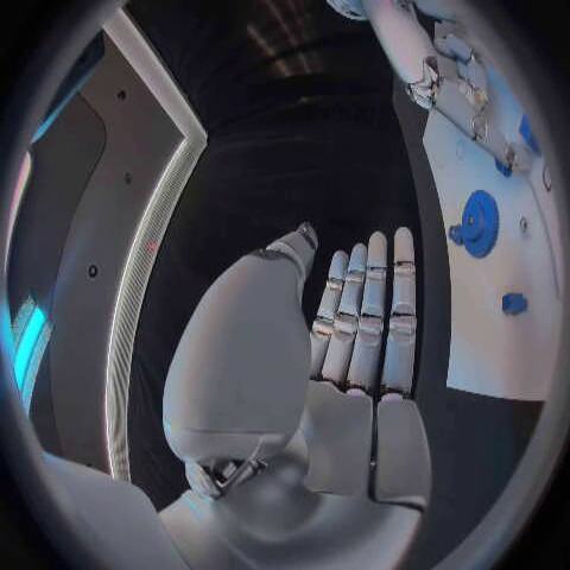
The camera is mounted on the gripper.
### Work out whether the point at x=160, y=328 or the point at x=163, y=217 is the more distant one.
the point at x=163, y=217

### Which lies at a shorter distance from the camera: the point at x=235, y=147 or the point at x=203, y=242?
the point at x=203, y=242

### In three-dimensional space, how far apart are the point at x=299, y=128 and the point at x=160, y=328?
about 139.3 centimeters

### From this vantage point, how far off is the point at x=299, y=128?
about 90.5 centimeters

